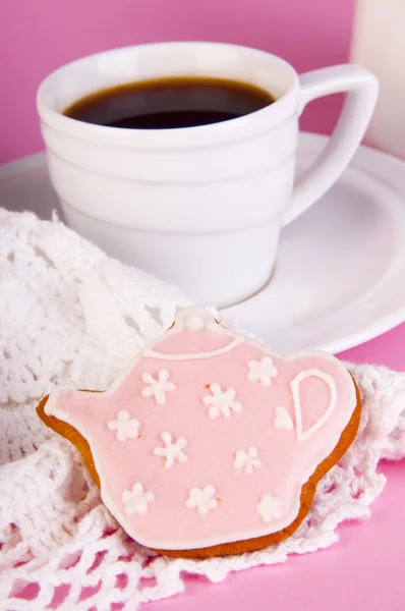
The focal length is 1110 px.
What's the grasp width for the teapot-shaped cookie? 0.078 meters
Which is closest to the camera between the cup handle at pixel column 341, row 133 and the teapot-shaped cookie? the teapot-shaped cookie
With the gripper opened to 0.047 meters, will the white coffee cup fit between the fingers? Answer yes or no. no
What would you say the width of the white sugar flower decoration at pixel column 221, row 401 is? 0.010 meters
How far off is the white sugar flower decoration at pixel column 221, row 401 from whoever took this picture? 0.281 meters
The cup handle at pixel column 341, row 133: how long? 0.059 meters
